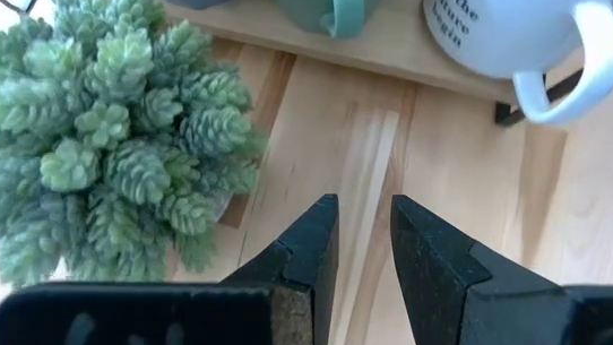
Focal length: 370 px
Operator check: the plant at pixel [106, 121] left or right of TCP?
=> left
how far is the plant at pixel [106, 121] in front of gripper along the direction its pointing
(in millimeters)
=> about 35 millimeters
